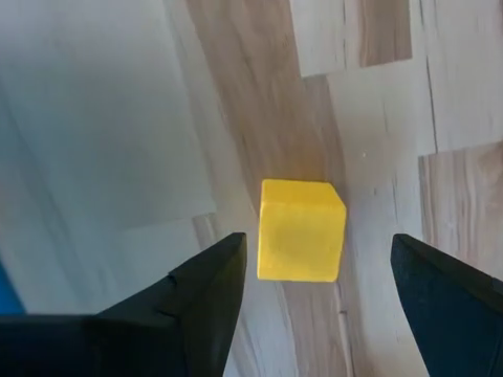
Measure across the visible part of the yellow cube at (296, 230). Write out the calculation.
True span ≈ 2.9 cm
Endpoints: (260, 228), (343, 233)
Apparent span = √((343 − 260)² + (233 − 228)²) = 83 px
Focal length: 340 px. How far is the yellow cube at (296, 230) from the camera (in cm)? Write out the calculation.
Distance from the camera = focal length × true span ÷ apparent span = 340 × 2.9 ÷ 83 = 11.9 cm
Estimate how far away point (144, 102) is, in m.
0.13
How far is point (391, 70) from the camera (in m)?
0.14
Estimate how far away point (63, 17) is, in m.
0.12
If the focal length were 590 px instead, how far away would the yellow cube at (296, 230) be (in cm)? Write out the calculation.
Distance from the camera = focal length × true span ÷ apparent span = 590 × 2.9 ÷ 83 = 20.6 cm
